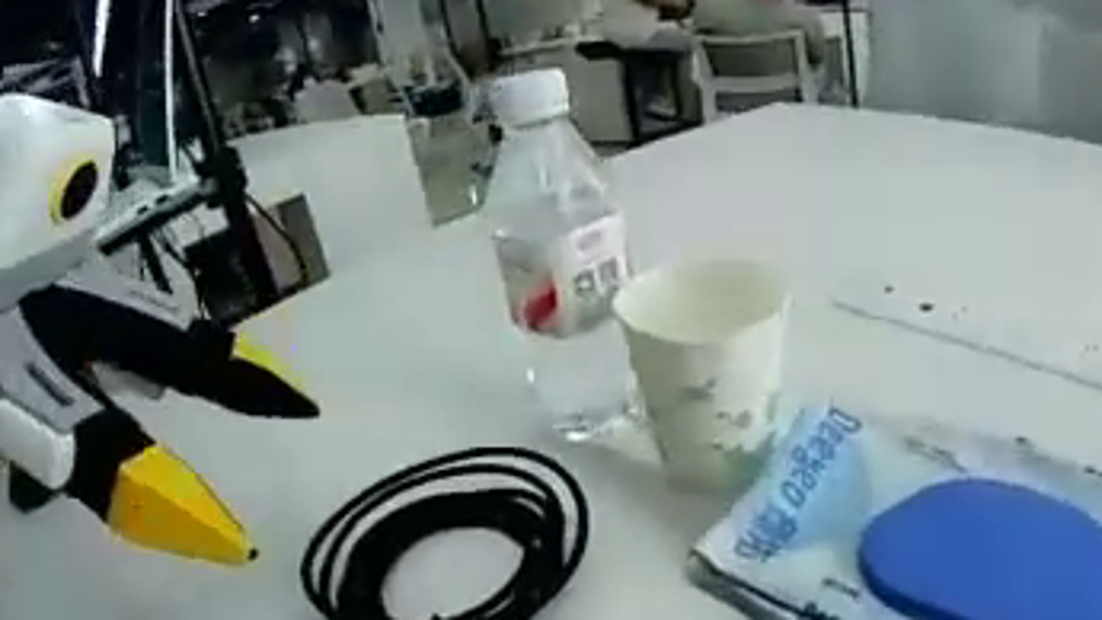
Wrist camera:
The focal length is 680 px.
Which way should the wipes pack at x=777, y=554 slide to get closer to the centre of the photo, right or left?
Left.
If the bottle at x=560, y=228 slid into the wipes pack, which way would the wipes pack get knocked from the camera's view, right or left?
Right.
